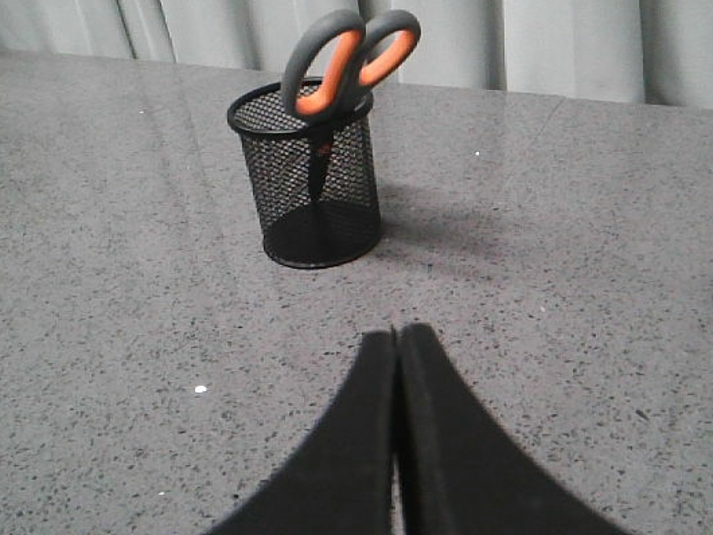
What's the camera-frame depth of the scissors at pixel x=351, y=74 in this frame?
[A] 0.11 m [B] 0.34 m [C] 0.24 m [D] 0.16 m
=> [B] 0.34 m
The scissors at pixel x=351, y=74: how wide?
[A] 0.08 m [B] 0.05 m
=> [A] 0.08 m
